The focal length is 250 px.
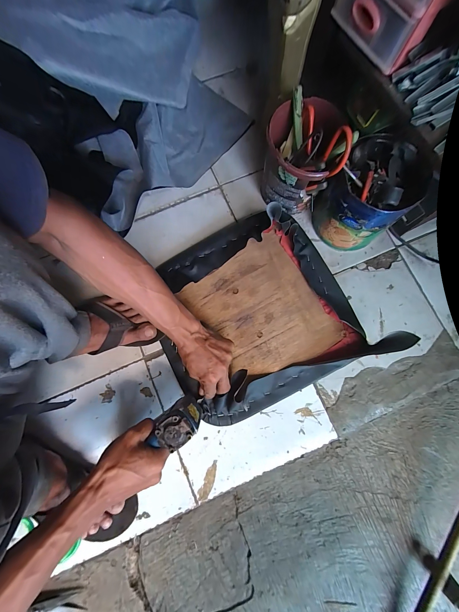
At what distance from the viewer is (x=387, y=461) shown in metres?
0.485

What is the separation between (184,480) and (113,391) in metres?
0.218

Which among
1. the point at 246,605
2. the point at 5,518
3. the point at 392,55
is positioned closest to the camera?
the point at 5,518

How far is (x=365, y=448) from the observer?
19.34 inches

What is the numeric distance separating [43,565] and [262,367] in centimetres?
37.8

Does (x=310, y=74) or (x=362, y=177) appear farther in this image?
(x=310, y=74)

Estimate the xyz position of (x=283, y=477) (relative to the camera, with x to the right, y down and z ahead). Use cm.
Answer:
(10.4, 33.3, 47.9)

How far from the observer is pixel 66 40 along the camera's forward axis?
448mm

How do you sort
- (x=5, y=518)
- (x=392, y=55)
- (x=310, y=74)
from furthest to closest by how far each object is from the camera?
(x=310, y=74), (x=392, y=55), (x=5, y=518)

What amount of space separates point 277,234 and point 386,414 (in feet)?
1.411

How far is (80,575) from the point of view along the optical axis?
0.449 m

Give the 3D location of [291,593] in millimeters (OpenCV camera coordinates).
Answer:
(110, 507, 436)

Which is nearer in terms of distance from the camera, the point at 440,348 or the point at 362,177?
the point at 362,177

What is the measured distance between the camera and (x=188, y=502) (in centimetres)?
46.0

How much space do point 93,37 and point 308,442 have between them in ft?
2.892

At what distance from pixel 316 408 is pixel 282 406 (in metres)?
0.068

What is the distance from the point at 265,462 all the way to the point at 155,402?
242 mm

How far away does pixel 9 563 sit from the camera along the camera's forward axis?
257 mm

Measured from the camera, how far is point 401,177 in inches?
17.66

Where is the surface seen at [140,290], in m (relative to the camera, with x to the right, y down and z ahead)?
(-0.125, -0.022, 0.349)

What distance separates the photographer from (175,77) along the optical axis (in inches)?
22.82

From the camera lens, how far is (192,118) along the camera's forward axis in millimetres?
609

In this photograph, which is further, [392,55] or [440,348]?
[440,348]
